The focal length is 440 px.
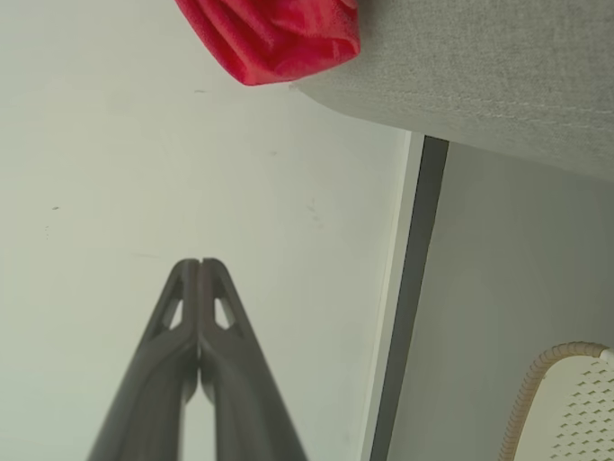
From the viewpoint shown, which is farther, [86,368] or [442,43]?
[86,368]

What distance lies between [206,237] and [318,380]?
36.3 cm

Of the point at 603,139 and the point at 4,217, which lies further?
the point at 4,217

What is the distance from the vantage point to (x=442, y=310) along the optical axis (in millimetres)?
758

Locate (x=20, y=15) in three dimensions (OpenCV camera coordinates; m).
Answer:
(-0.334, -0.256, 0.470)

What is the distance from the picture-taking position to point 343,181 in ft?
2.244

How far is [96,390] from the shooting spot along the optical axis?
0.683 m

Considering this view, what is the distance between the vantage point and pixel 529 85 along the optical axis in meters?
0.183

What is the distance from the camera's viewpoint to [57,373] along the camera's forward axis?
25.60 inches

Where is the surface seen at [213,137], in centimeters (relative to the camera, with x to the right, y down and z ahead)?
(-12.9, -12.8, 59.8)

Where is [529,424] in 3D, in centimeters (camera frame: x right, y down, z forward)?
(20.7, 18.3, 44.2)

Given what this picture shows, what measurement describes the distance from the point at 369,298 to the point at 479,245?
194mm

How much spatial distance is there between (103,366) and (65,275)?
0.594 ft

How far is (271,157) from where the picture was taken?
2.080 feet

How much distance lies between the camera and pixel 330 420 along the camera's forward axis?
866 millimetres

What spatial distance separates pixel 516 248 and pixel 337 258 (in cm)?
24.5

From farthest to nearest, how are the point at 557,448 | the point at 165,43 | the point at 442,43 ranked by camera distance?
the point at 165,43, the point at 557,448, the point at 442,43

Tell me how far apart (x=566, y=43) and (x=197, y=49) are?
0.479m

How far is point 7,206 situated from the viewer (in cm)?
53.7

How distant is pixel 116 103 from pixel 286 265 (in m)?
0.348

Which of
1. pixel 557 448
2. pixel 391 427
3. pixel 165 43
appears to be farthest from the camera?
pixel 391 427

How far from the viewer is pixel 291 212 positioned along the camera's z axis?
2.219ft
